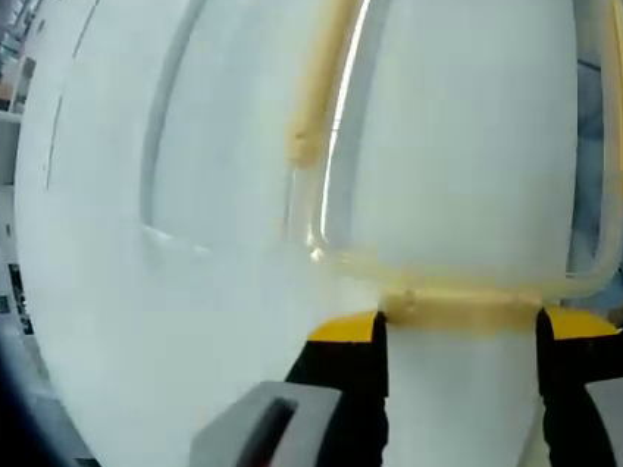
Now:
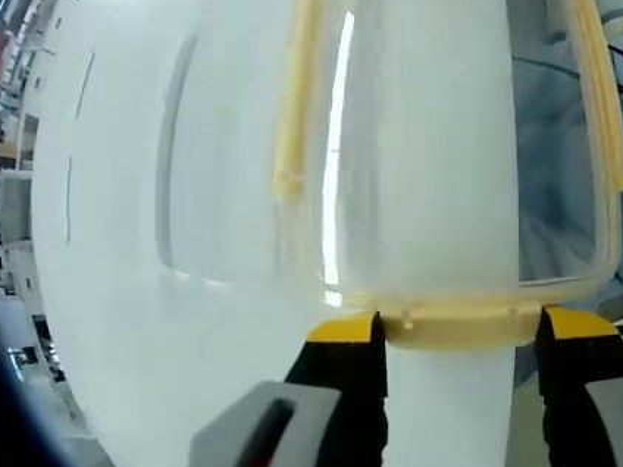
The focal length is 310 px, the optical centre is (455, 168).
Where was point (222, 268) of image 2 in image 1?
[208, 228]
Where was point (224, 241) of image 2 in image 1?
[214, 196]
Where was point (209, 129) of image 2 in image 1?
[217, 63]
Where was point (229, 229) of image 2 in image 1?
[223, 182]
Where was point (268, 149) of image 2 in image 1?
[286, 88]
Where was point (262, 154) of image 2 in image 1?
[278, 95]
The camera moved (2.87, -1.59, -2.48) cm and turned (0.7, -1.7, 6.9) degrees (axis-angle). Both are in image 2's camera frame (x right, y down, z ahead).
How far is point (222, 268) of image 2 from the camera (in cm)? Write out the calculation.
In image 1: (208, 228)
Lens distortion: too large to triangulate
Estimated depth ≈ 15.0 cm
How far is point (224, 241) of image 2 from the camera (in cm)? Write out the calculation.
In image 1: (214, 196)
Lens distortion: too large to triangulate
Estimated depth ≈ 15.2 cm
